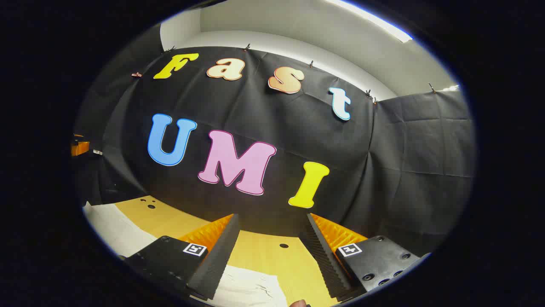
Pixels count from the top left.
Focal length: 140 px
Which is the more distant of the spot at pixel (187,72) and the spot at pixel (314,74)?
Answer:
spot at pixel (314,74)
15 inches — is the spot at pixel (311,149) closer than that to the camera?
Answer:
no
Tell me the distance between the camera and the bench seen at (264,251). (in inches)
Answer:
21.3
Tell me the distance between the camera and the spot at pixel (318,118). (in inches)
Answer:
29.5
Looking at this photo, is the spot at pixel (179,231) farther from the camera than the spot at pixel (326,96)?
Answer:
no
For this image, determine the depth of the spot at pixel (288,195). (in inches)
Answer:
28.4
